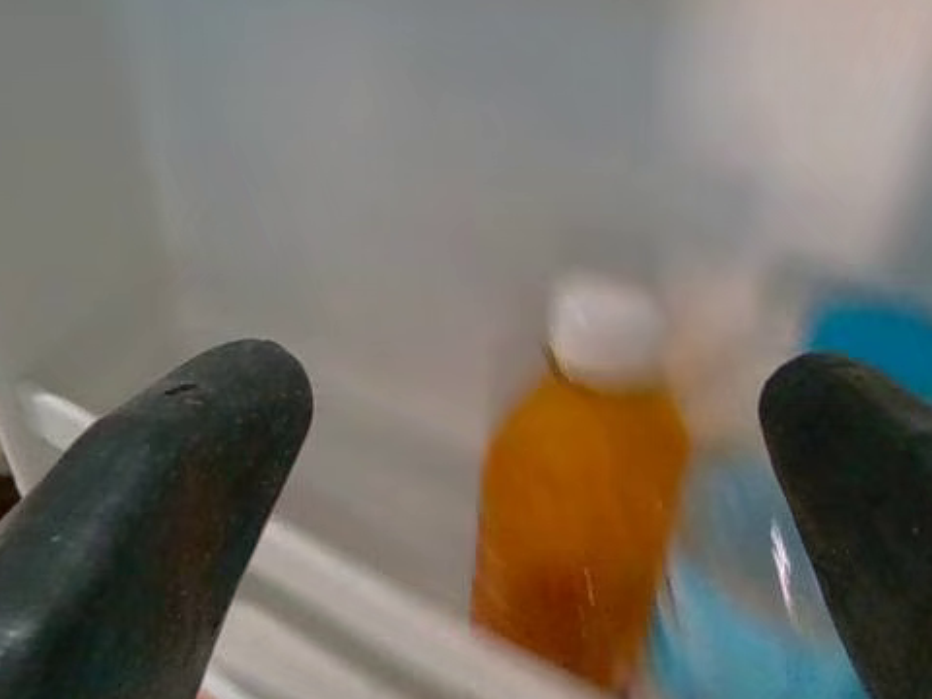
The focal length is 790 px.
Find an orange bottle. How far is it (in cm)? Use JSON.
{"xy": [585, 459], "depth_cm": 19.7}
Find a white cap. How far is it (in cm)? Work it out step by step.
Location: (606, 327)
Endpoints: (550, 329), (665, 329)
Span in the image = 665 - 550 = 115 px
Real span ≈ 2.8 cm
Distance from the camera = focal length × real span / span in the image = 790 × 2.8 / 115 = 19.2 cm
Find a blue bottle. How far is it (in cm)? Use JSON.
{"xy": [750, 663], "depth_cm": 17.8}
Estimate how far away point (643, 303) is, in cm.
19.6
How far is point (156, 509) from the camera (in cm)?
6.4
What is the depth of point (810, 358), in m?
0.097
